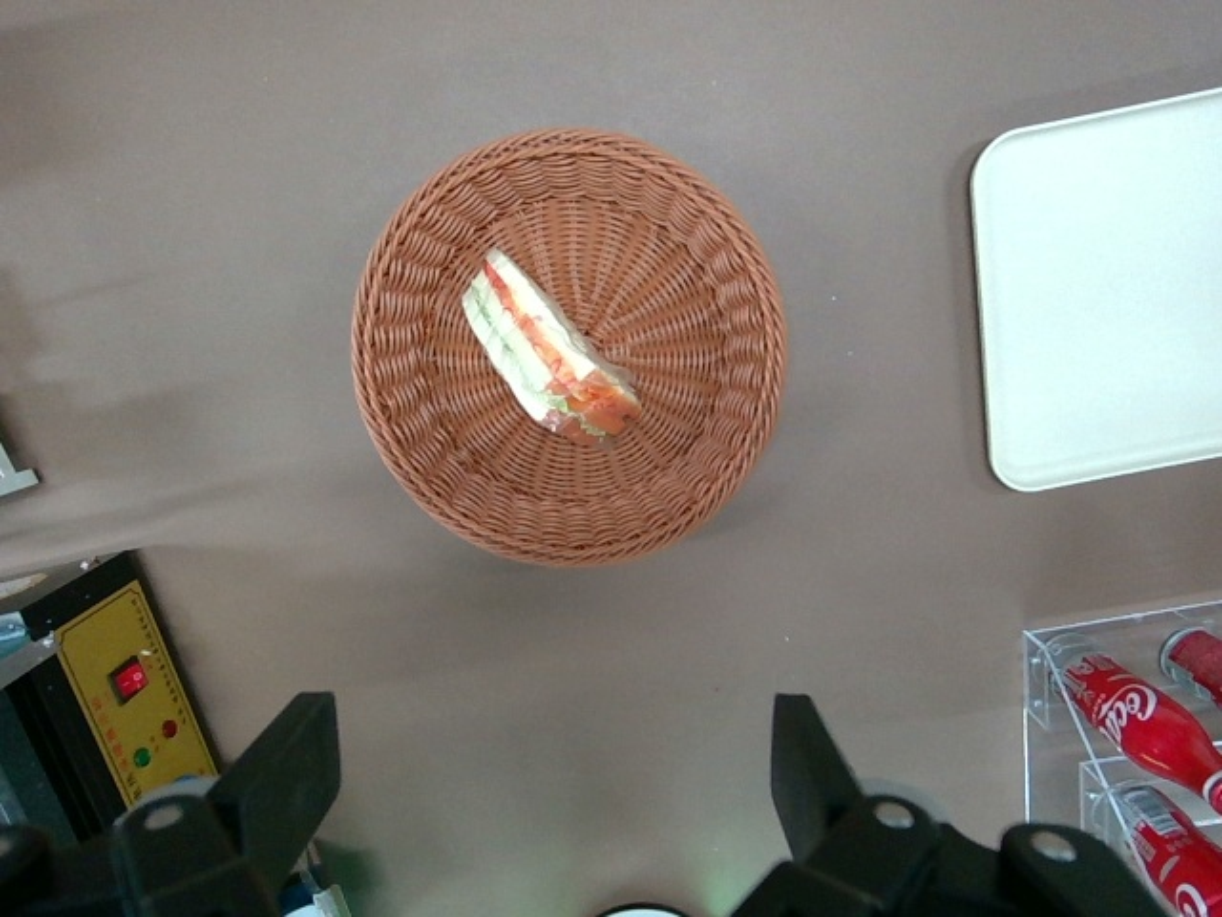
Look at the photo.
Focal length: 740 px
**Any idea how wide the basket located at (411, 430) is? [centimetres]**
29.2 cm.

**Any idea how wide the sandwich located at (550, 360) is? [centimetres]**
5.2 cm.

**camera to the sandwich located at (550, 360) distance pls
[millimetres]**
438 mm.

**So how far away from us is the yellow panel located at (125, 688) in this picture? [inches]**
21.1 in.

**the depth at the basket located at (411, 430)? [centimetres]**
53.1 cm.

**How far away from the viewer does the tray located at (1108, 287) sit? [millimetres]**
543 mm.

